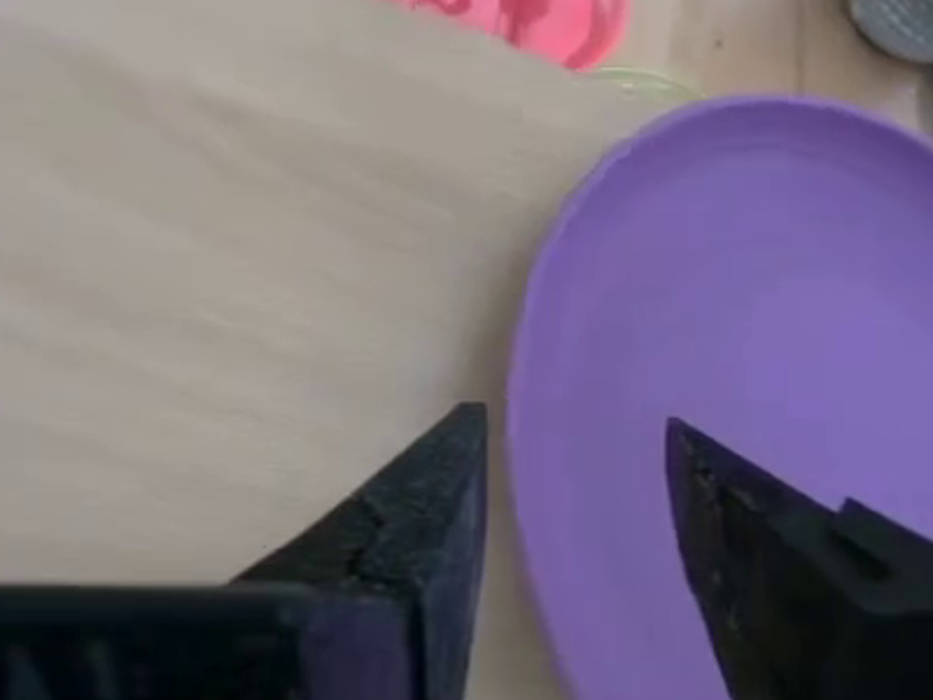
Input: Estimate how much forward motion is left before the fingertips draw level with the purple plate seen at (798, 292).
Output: 10.4 cm.
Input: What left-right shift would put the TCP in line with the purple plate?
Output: Right 7.6 cm.
